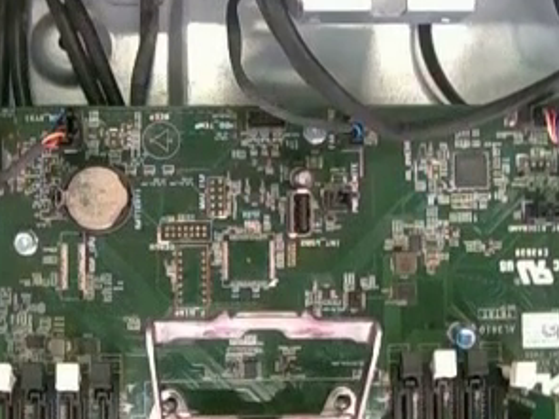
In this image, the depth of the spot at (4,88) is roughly 25.3 centimetres.
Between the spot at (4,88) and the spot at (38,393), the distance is 10.2 centimetres.
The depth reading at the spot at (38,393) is 22.8 centimetres.
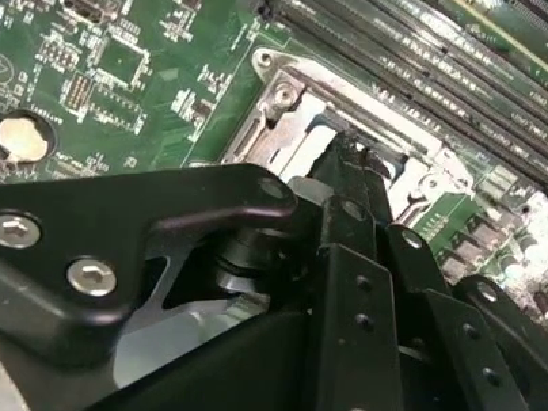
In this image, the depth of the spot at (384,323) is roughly 8.4 centimetres.
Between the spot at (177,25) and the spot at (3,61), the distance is 7.0 centimetres.
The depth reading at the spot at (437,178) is 21.2 centimetres.
